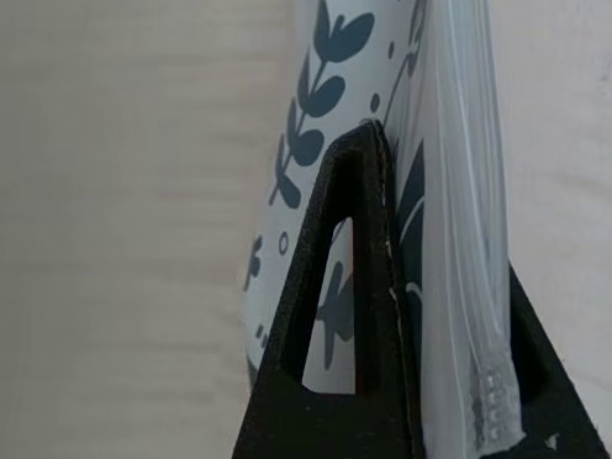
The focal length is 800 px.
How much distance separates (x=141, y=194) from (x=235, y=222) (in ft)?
0.107

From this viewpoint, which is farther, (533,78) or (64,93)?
(64,93)

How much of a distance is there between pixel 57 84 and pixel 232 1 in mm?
65

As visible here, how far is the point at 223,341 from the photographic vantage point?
0.799 feet

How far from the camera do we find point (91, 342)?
250 mm

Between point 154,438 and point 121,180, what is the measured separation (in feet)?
0.264

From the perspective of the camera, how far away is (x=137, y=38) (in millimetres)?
269

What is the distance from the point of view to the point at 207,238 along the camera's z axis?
251mm

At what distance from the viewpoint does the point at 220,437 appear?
237 millimetres

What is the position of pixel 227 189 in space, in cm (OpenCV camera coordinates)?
(-2.5, -1.3, 25.3)

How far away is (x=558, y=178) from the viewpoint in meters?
0.235

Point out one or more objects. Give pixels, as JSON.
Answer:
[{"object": "bag", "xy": [376, 8]}]

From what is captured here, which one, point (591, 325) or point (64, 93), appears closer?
point (591, 325)

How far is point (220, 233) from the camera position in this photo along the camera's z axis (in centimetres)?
25.0

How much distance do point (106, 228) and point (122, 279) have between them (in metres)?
0.018

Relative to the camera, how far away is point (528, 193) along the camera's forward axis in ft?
0.773

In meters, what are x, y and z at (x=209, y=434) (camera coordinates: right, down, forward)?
(-0.028, 0.059, 0.238)
